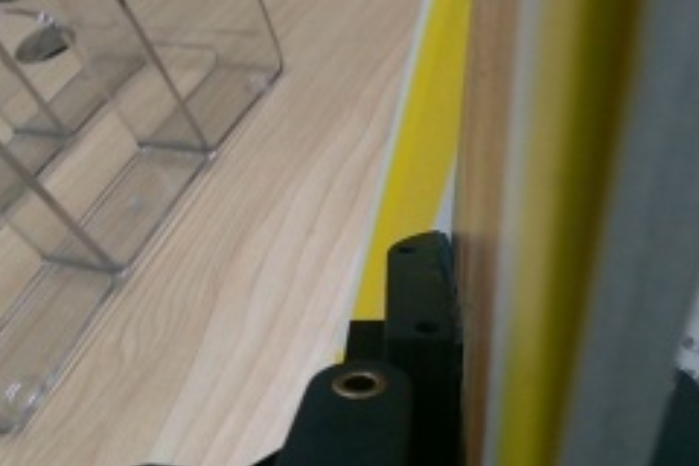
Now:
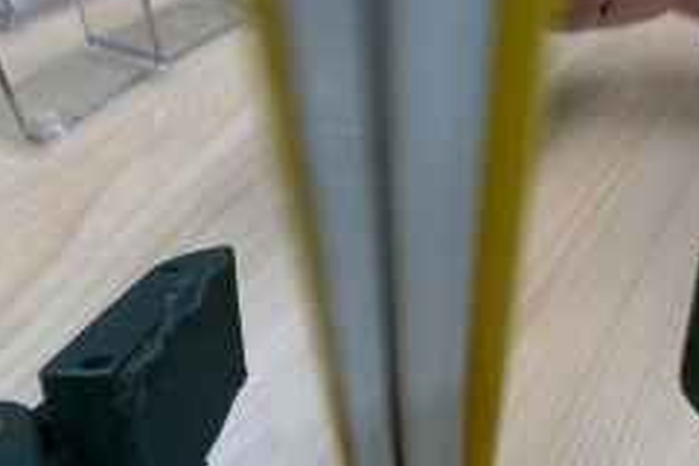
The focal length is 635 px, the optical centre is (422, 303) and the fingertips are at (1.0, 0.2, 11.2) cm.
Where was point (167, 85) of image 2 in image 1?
[132, 296]
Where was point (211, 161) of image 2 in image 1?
[191, 405]
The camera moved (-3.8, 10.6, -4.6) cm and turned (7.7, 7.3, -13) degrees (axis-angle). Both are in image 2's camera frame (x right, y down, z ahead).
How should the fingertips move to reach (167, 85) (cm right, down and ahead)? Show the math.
Same point in image 1: (132, 296)
Lens distortion: small
With the camera's turn undone = (132, 296) rotated by (-7.7, -7.3, 13) degrees = (28, 304)
Shift in y = 304 - 85 = 219 px
Pixels from centre = 304 - 303 = 1 px
Depth = (focal length · move down - pixels from centre · move ahead) / shift = (635 · 10.6 - 1 · (-4.6)) / 219 = (6731 - (-4.6)) / 219 = 6735.6 / 219 = 30.8 cm
Right of the camera = (x - centre x) · depth / focal length = (167 - 422) · 30.8 / 635 = -12.4 cm
Down from the camera = (y - centre y) · depth / focal length = (85 - 303) · 30.8 / 635 = -10.6 cm
Offset = (right, down, depth) - fingertips = (-12.4, -10.6, 30.8) - (1.0, 0.2, 11.2) = (-13.4, -10.8, 19.6) cm
Is that point where the fingertips would close? no
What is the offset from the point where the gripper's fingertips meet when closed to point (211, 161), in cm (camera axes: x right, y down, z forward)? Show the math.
Same point in image 1: (191, 405)
Lens distortion: small
With the camera's turn undone = (191, 405) rotated by (-7.7, -7.3, 13) degrees = (58, 433)
Shift in y = 433 - 161 = 272 px
Pixels from centre = 433 - 303 = 130 px
Depth = (focal length · move down - pixels from centre · move ahead) / shift = (635 · 10.6 - 130 · (-4.6)) / 272 = (6731 - (-598)) / 272 = 7329 / 272 = 26.9 cm
Right of the camera = (x - centre x) · depth / focal length = (211 - 422) · 26.9 / 635 = -8.9 cm
Down from the camera = (y - centre y) · depth / focal length = (161 - 303) · 26.9 / 635 = -6.0 cm
Offset = (right, down, depth) - fingertips = (-8.9, -6.0, 26.9) - (1.0, 0.2, 11.2) = (-9.9, -6.2, 15.7) cm
Is that point where the fingertips would close? no
